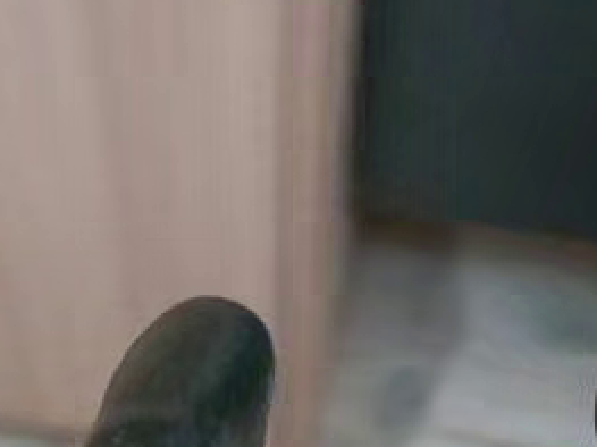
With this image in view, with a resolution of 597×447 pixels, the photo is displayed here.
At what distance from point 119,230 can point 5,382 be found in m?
0.196

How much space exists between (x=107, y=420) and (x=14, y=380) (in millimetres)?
661

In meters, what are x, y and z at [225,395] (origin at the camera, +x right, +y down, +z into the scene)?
(-0.007, 0.016, 0.082)

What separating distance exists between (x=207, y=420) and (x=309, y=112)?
0.443m

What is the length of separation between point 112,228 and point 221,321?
0.498 m

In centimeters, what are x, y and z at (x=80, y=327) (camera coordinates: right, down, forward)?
(-15.0, 7.4, 64.6)

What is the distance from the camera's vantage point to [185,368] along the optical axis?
0.275 feet

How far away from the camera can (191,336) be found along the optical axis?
93mm

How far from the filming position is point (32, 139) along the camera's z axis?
1.821 ft

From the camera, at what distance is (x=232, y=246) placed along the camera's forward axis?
0.577 m

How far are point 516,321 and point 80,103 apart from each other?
601mm

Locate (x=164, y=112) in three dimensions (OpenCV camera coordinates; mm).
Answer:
(-74, -59, 527)

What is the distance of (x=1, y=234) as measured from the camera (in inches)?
23.86

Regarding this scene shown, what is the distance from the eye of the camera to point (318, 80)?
19.65 inches

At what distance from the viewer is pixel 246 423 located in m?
0.091

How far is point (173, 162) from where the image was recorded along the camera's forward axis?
546 mm

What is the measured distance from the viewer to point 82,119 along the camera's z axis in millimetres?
540
